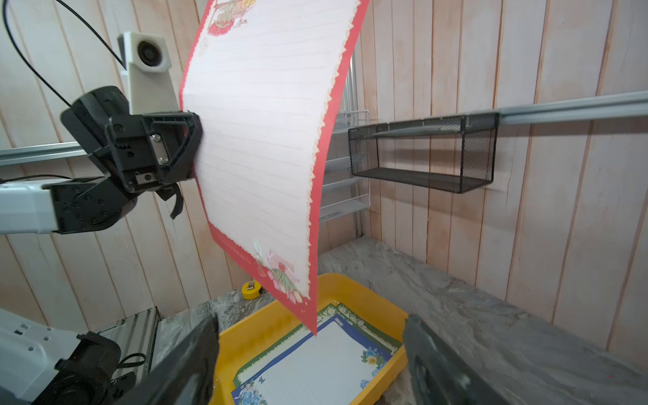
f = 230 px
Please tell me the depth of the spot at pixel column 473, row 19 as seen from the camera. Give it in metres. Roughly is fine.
About 0.49 m
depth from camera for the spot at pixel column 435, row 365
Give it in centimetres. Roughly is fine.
About 7 cm
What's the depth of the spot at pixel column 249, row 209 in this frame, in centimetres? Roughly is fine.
About 18 cm
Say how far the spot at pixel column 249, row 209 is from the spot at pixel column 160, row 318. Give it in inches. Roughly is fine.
About 27 in
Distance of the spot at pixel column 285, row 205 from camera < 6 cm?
No
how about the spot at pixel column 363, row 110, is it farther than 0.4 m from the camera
Yes
